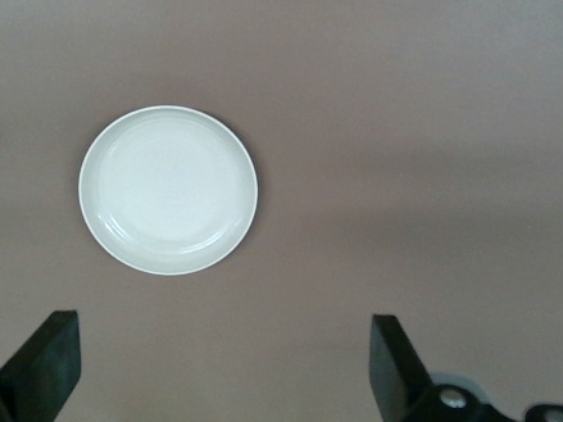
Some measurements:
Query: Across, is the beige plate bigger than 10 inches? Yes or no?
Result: no
